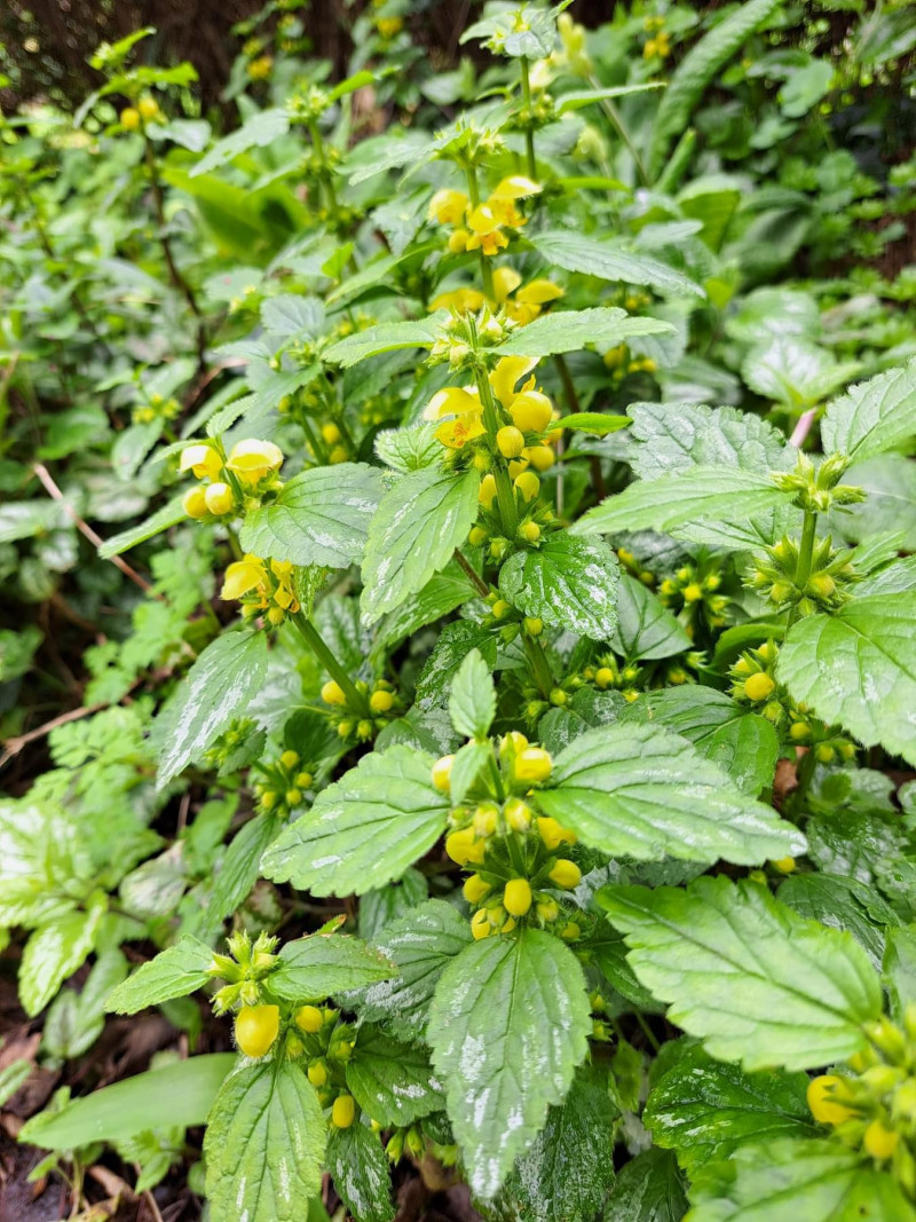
In the depth comparison of the spot at (844,865) and the flower cluster at (511,845), the closer one is the flower cluster at (511,845).
A string stretched from the flower cluster at (511,845) to the green leaf at (748,972) would measure 0.053 meters.
From the spot at (874,680) to the spot at (521,1009) it is 0.098 meters.
